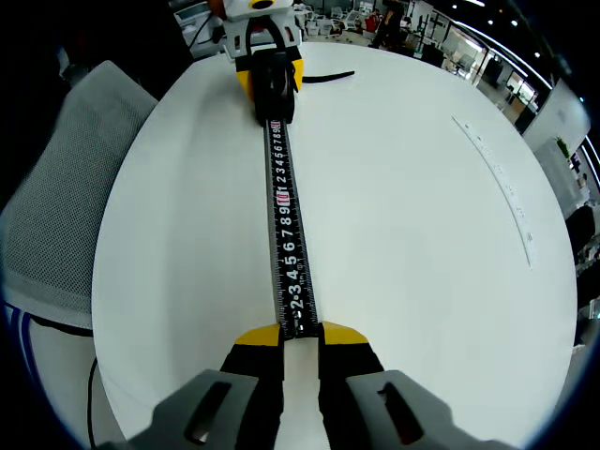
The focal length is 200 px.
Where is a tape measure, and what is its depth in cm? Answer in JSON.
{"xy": [291, 267], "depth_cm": 12.6}
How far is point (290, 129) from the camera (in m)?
0.202
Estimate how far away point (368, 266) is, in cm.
14.4
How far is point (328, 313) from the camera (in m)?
0.130
